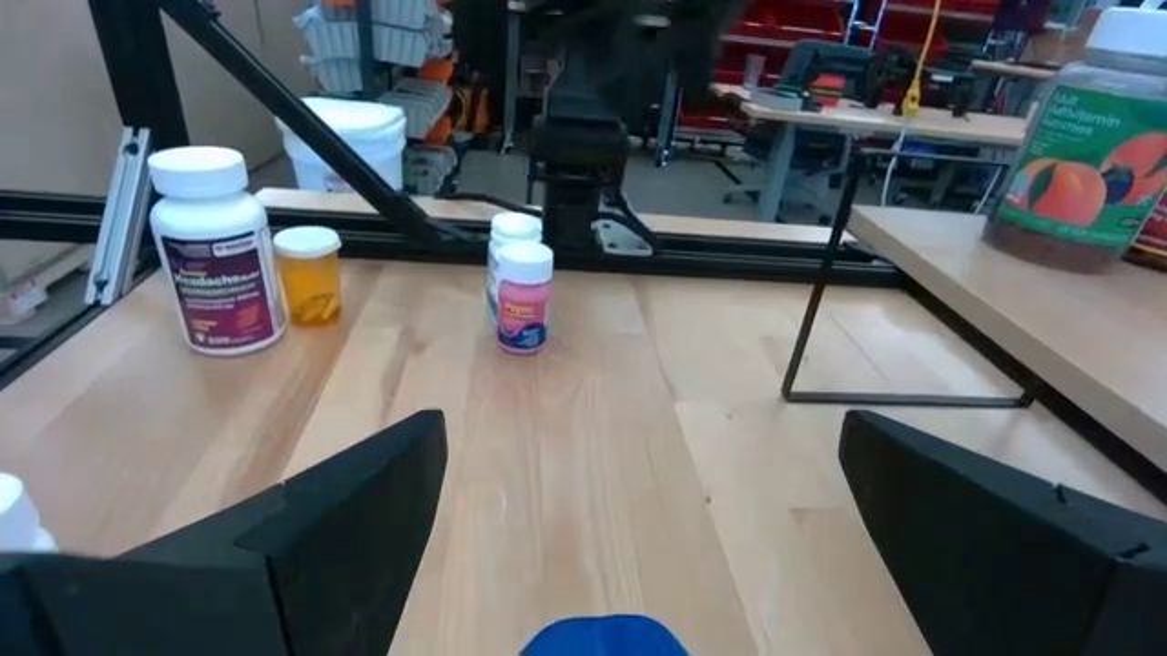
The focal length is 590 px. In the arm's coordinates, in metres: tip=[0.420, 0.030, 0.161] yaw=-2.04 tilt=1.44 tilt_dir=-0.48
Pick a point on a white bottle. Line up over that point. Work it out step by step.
White bottle: at (216, 246)
Where the gripper would land: below the picture
Offset right in the picture ~ -0.238 m
Offset up in the picture ~ 0.259 m
Picture right, in the arm's axes = (cos(yaw), sin(yaw)) = (cos(-2.04), sin(-2.04)) = (-0.452, -0.892)
Picture up, in the arm's axes = (-sin(yaw), cos(yaw)) = (0.892, -0.452)
Move = offset right * picture right + offset up * picture up = -0.238 * (-0.452, -0.892) + 0.259 * (0.892, -0.452) = (0.339, 0.095) m
Goal = tip + move = (0.420, 0.030) + (0.339, 0.095) = (0.759, 0.125) m
Length of the move = sqrt(0.339**2 + 0.095**2) = 0.352 m
Already lined up (within 0.02 m)? 0.352 >= 0.02, so no
